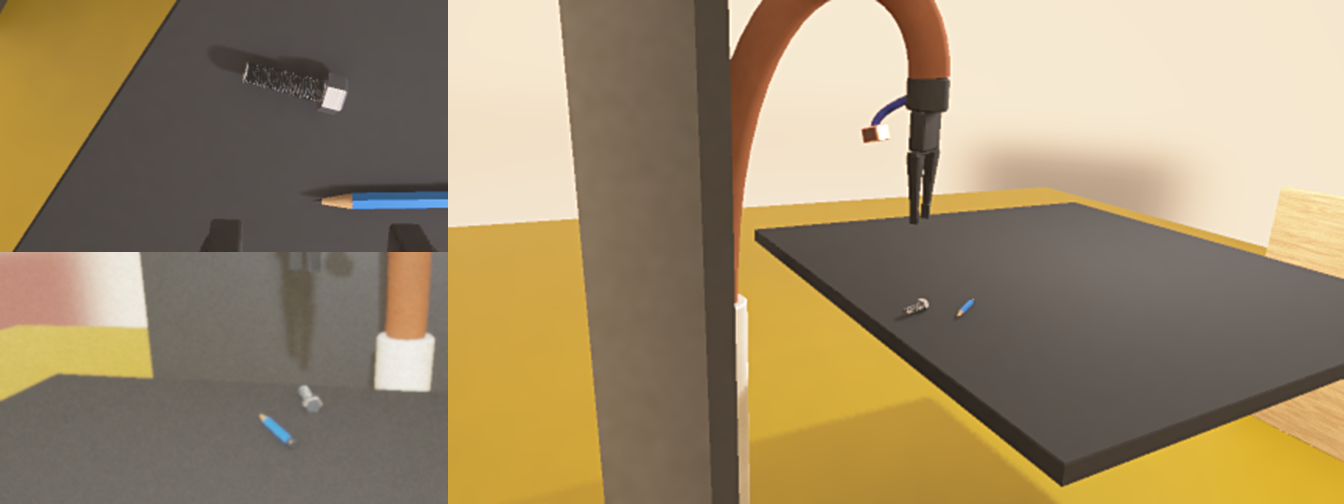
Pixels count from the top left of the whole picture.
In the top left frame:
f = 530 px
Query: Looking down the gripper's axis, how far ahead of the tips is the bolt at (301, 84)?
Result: 14.7cm
